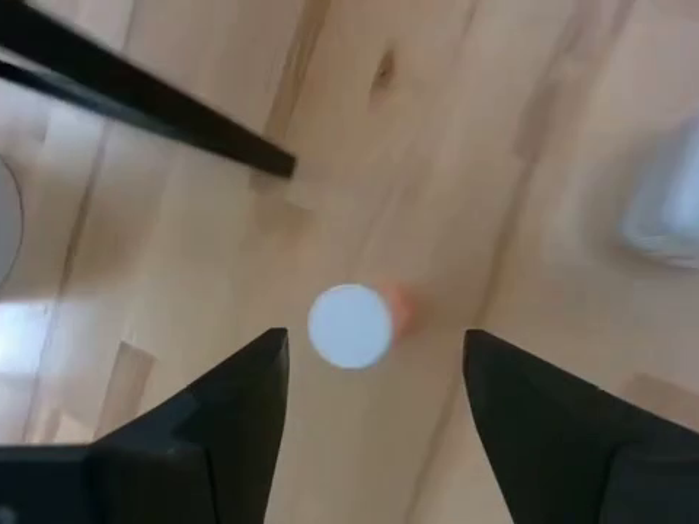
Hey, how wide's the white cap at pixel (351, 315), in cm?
2.6 centimeters
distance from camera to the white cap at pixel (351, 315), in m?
0.145 meters
